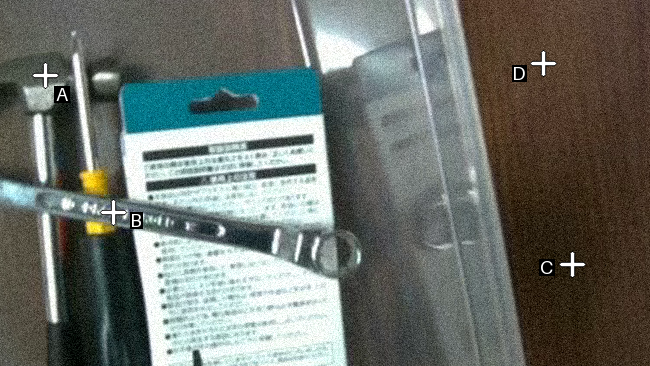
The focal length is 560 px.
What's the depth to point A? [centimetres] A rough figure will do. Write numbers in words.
Twenty centimetres.
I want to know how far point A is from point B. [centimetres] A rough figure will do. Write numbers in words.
Six centimetres.
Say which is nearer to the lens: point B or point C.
Point B.
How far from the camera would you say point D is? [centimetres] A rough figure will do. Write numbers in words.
Twenty-seven centimetres.
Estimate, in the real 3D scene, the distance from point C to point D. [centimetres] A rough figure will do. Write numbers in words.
Nine centimetres.
